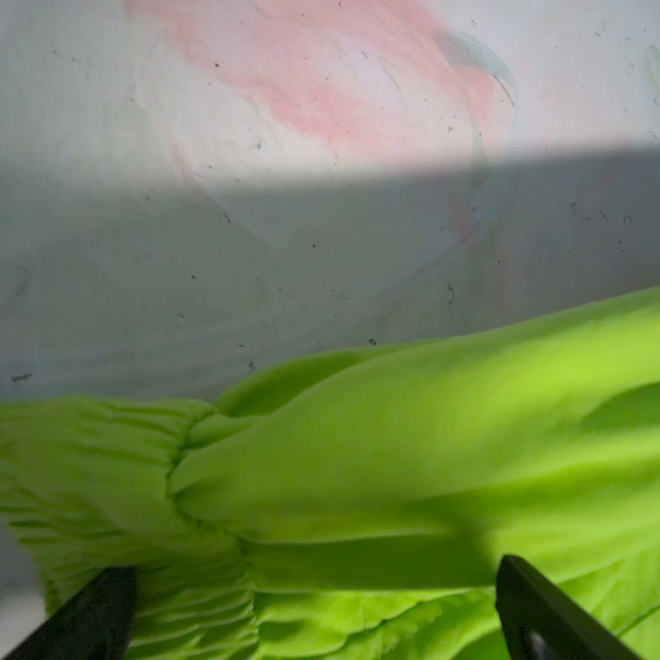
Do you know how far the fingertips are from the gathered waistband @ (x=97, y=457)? 2.4 inches
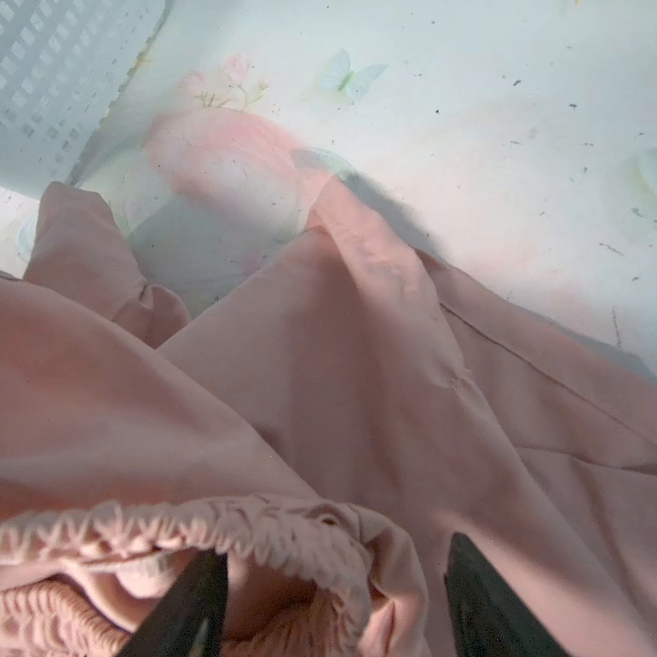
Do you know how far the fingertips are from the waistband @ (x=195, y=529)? 1.3 inches
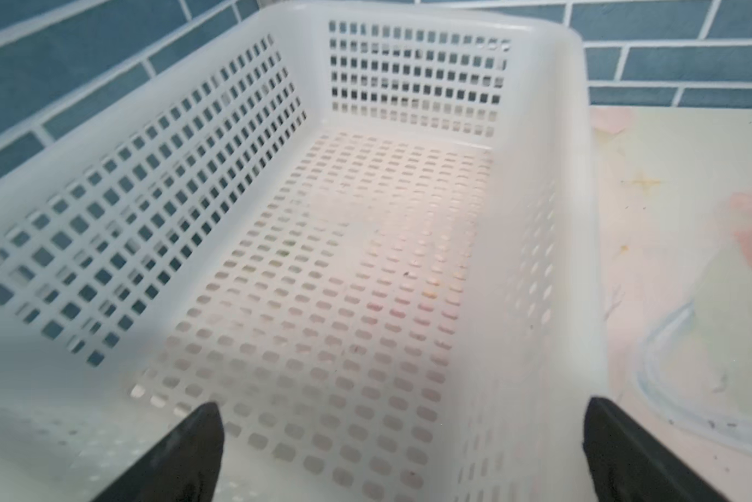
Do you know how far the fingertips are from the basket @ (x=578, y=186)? 4.4 inches
